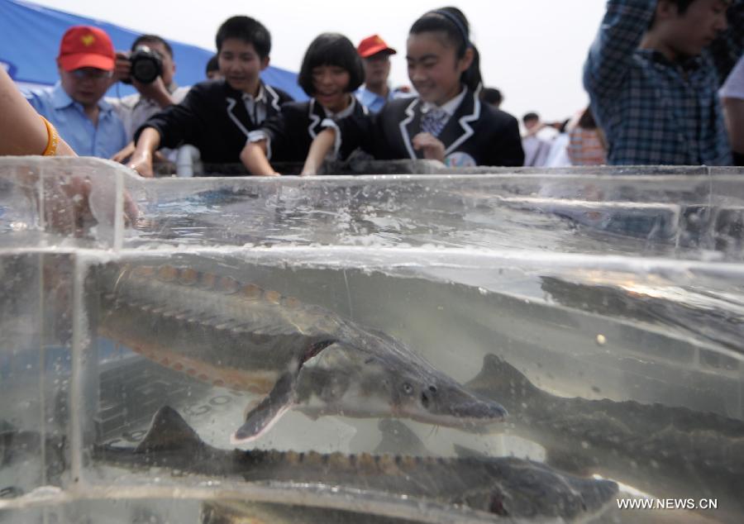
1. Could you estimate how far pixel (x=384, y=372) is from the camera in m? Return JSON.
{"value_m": 1.27}
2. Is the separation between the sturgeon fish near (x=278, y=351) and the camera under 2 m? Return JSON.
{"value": true}
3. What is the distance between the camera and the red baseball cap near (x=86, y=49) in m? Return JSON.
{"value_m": 2.50}
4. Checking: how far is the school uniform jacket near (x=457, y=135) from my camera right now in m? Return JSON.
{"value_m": 2.25}
